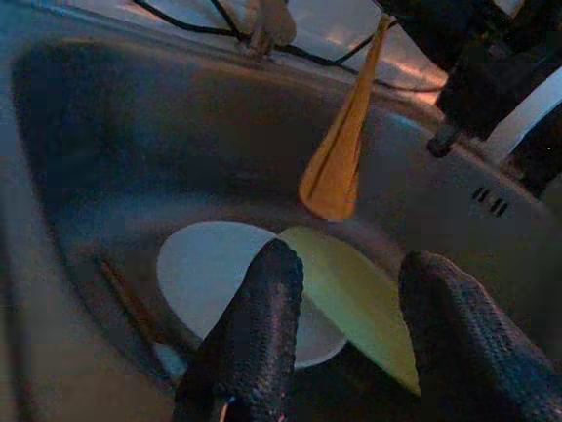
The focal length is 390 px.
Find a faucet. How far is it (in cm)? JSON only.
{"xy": [274, 26], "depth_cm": 38.6}
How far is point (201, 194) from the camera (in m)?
0.43
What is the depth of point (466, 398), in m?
0.06
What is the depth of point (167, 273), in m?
0.30
